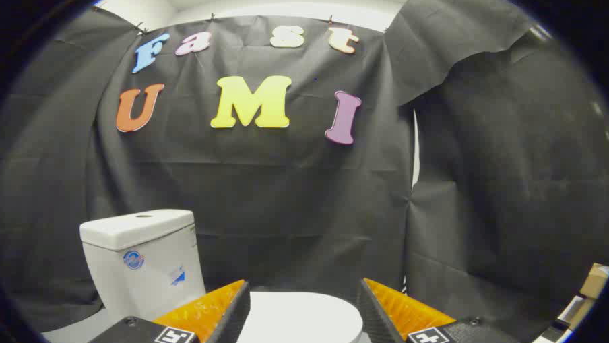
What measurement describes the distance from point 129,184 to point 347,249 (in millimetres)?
1395

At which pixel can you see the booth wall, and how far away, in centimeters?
(275, 224), 110.7 centimeters

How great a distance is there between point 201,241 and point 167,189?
388mm

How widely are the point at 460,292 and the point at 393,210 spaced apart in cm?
62.9

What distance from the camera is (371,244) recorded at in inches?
44.28

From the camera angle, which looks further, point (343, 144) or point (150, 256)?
point (343, 144)

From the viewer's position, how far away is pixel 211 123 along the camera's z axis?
1.071m

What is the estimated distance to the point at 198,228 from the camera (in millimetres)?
1054

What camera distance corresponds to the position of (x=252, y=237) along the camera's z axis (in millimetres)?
1091

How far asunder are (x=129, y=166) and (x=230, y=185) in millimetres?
713

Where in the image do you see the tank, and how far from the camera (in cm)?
(143,260), 32.8 cm

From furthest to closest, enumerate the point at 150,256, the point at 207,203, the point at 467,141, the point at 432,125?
the point at 207,203, the point at 432,125, the point at 467,141, the point at 150,256

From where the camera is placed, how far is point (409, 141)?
104.4 cm

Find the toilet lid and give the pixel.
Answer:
(295, 320)

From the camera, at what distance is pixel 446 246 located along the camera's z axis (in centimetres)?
72.8

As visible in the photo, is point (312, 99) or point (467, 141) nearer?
point (467, 141)

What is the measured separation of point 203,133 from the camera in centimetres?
107.1

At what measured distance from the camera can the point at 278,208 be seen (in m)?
1.111

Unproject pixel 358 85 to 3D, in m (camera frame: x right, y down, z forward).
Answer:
(0.306, -0.591, 1.157)

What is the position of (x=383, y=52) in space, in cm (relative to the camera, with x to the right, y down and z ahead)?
(51.2, -93.7, 117.0)
